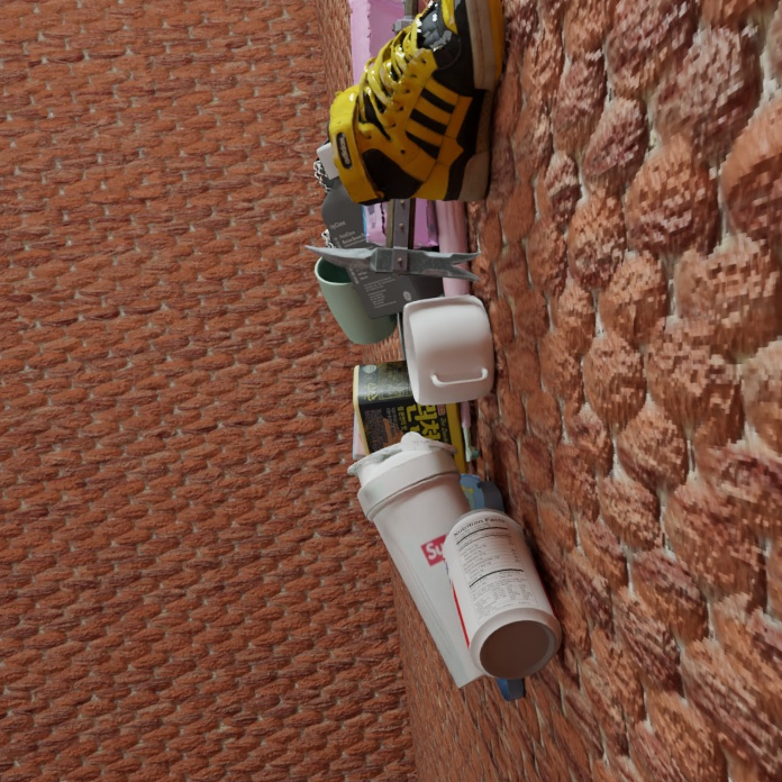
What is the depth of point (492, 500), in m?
0.974
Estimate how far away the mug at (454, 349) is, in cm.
90.2
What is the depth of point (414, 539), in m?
0.870
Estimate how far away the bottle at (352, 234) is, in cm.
100.0
